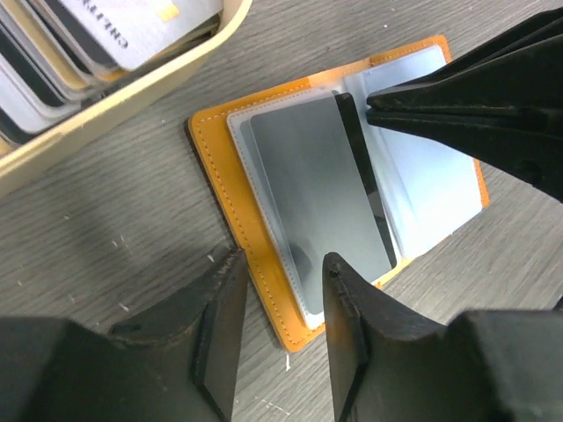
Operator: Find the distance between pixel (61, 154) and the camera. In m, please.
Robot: The distance from the camera to pixel (61, 154) is 0.103 metres.
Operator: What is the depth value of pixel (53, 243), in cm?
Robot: From where the picture was taken, pixel (53, 243) is about 12.1 centimetres away.
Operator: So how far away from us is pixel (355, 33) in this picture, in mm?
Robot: In this image, the depth of pixel (355, 33) is roughly 186 millimetres.
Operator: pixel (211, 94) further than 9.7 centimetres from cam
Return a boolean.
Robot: True
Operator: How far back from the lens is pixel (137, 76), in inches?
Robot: The camera is separated from pixel (137, 76) by 3.9 inches.
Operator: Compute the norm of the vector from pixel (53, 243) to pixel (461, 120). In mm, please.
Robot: The direct distance between pixel (53, 243) and pixel (461, 120) works out to 142 millimetres.
